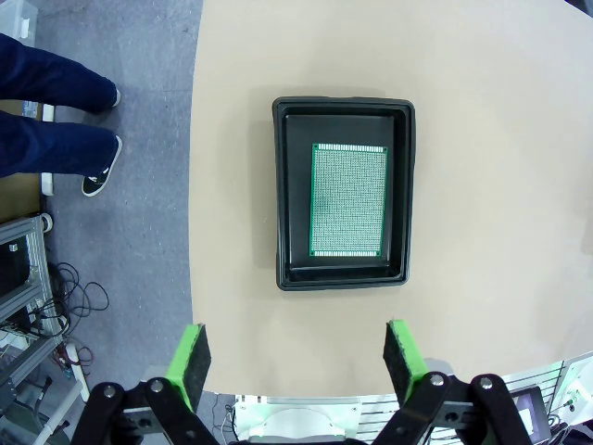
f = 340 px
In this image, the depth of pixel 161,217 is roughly 1223 mm.
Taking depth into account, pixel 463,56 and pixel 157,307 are 1376 mm apart.
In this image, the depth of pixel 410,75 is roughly 322 mm.
